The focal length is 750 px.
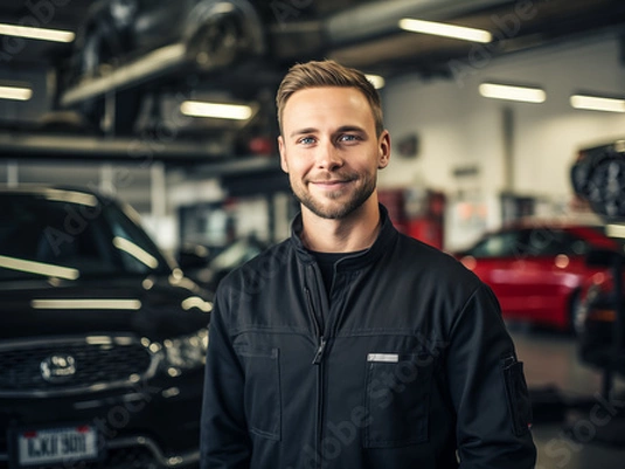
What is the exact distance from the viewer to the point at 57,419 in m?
2.59

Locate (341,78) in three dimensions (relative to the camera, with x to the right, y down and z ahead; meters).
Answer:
(0.06, -0.32, 1.56)

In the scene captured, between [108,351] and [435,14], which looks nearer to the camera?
[108,351]

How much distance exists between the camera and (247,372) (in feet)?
5.39

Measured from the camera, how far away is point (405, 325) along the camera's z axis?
1.51 m

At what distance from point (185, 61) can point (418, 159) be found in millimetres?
11892

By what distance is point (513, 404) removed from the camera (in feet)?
4.85

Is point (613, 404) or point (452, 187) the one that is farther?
point (452, 187)

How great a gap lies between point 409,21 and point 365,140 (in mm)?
5232

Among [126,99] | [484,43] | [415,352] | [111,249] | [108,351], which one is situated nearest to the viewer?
[415,352]

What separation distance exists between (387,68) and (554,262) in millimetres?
3533

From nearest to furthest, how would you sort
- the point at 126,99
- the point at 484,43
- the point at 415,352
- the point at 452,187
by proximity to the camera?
the point at 415,352 → the point at 484,43 → the point at 126,99 → the point at 452,187

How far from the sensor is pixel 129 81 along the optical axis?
8.80 metres

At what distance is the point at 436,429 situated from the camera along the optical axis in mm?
1531

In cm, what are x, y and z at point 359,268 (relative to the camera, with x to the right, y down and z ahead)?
(10, 7, 159)

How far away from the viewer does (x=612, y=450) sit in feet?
13.9

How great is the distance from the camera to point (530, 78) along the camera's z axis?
15.7 m

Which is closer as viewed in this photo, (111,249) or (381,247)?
(381,247)

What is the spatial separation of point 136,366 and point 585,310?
379cm

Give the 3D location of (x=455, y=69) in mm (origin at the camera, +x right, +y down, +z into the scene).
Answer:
(2983, -3448, 15759)

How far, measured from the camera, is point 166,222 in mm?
21259

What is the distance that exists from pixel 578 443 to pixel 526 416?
3164mm

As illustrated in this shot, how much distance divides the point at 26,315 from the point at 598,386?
4.56 meters
